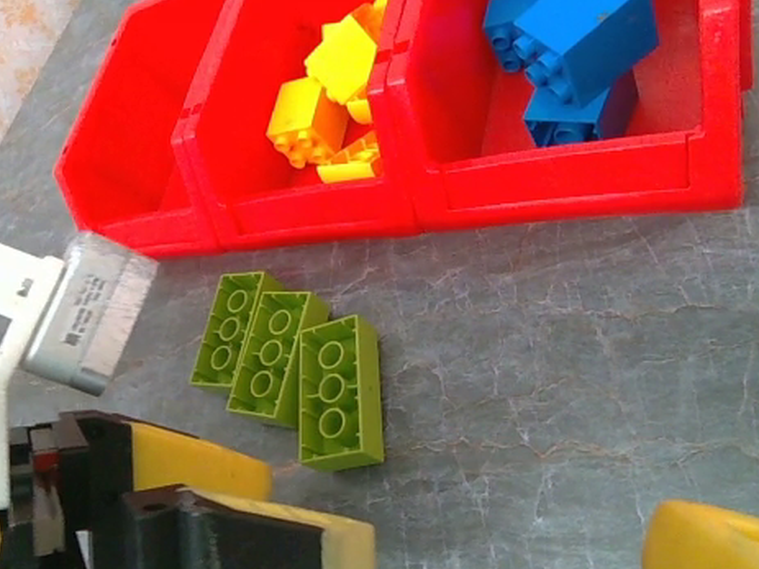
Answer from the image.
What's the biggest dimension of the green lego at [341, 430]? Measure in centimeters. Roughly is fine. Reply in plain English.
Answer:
From one end to the other, the green lego at [341, 430] is roughly 7 cm.
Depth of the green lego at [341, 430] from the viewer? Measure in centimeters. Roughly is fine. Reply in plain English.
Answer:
From where the picture was taken, the green lego at [341, 430] is about 27 cm away.
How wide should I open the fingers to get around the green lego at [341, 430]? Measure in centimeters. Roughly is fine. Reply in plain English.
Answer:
From the image, the width of the green lego at [341, 430] is estimated at 4 cm.
